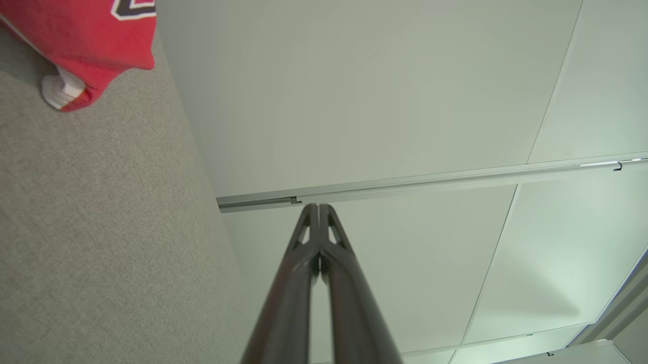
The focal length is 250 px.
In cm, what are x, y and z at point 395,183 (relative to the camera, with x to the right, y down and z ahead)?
(22.3, -3.2, 76.3)

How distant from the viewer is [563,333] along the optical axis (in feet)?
4.194

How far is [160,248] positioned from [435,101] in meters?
0.671

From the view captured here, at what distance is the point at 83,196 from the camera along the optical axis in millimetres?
168

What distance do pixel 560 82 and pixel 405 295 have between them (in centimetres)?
87.8

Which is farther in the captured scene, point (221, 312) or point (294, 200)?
point (294, 200)

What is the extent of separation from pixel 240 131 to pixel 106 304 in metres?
0.556

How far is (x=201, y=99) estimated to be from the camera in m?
0.617

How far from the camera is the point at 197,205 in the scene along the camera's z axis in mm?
347

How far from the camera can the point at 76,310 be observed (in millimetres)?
153

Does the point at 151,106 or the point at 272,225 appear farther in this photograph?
the point at 272,225

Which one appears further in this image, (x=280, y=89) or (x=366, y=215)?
(x=366, y=215)

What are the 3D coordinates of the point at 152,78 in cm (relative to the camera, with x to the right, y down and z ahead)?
(-19.6, -13.4, 27.7)

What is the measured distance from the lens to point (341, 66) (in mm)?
600

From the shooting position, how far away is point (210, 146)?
0.679 m

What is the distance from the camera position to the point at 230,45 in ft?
1.846

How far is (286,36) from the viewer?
56.3cm

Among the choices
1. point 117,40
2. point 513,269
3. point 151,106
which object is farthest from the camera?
point 513,269

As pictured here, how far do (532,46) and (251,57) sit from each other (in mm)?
675

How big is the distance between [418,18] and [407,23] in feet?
0.081

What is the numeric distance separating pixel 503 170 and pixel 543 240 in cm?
41.9

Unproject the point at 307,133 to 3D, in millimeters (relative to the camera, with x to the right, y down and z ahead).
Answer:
(-45, -168, 683)

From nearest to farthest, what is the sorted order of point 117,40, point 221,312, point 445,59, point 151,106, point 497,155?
point 117,40 < point 151,106 < point 221,312 < point 445,59 < point 497,155
